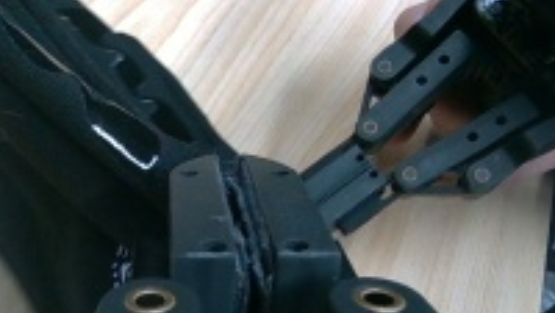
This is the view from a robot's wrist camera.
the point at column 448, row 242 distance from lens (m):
0.294
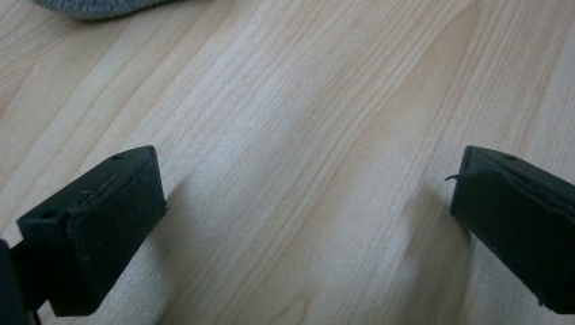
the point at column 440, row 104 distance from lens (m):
0.111
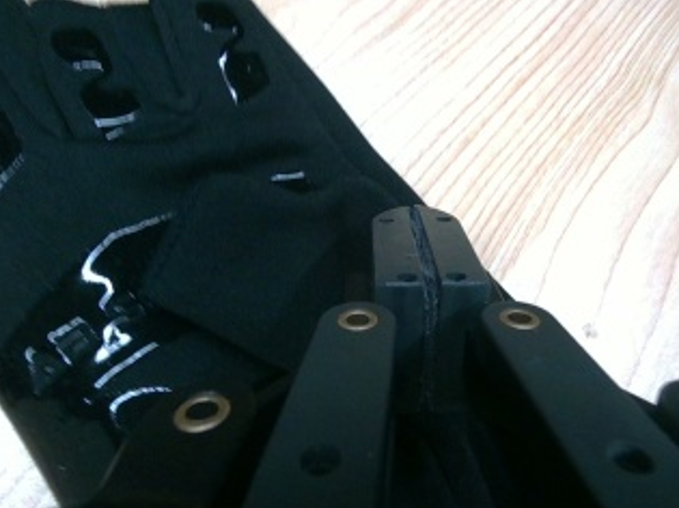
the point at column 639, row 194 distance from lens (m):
0.131
